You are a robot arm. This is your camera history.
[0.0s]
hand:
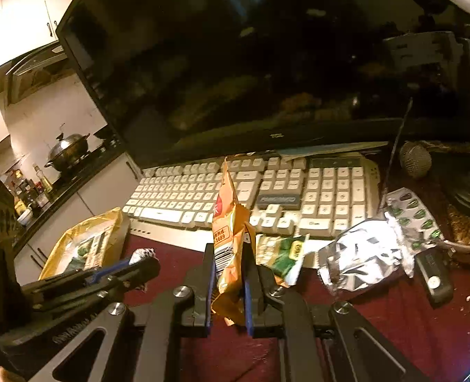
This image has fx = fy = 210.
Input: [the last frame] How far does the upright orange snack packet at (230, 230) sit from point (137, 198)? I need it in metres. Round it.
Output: About 0.35 m
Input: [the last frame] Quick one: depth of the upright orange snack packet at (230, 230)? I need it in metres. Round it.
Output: About 0.11 m
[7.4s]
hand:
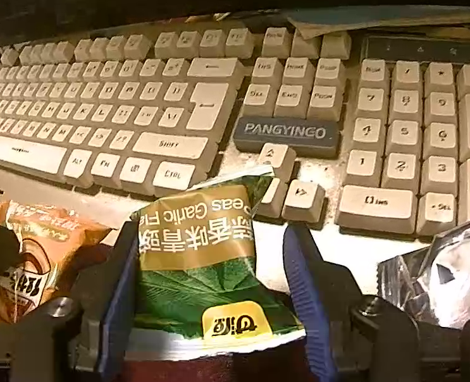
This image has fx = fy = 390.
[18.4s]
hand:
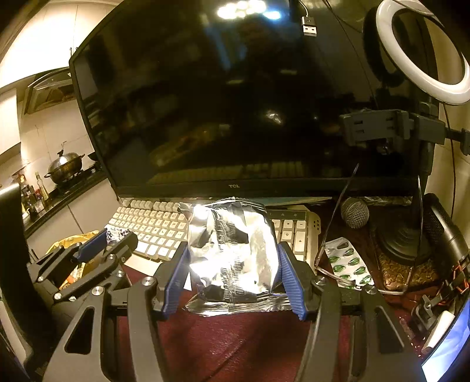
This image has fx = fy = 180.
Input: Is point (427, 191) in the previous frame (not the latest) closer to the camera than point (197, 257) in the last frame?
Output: Nope
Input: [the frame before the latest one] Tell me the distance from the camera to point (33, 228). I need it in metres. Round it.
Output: About 0.15 m
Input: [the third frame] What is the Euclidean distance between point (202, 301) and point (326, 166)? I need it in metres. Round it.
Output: About 0.24 m
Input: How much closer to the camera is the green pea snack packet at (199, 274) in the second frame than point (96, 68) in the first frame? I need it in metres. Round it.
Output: 0.20 m
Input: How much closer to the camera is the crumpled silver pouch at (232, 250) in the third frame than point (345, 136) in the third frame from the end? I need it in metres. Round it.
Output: 0.15 m
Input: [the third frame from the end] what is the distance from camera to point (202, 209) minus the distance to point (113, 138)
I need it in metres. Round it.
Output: About -0.94 m
